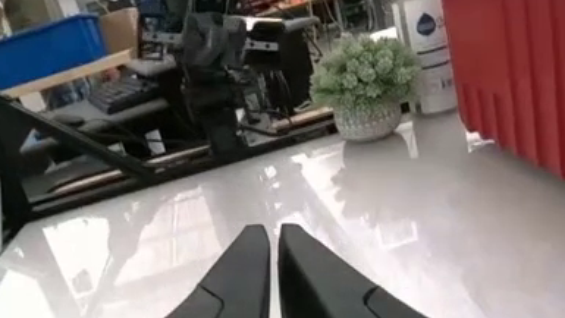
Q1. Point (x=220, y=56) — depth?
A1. 607 millimeters

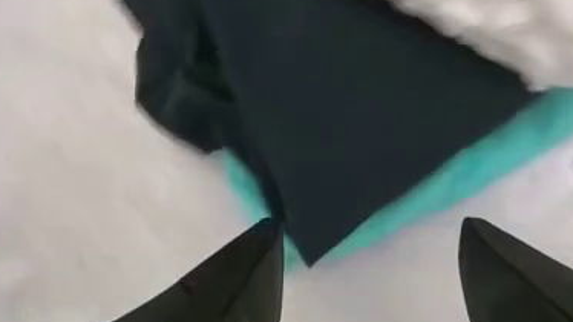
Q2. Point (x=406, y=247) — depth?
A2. 231 millimeters

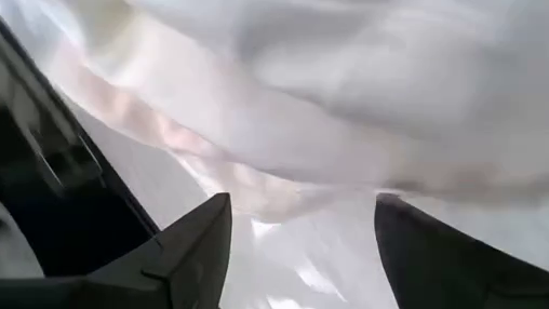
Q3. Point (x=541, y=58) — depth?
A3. 135 millimeters

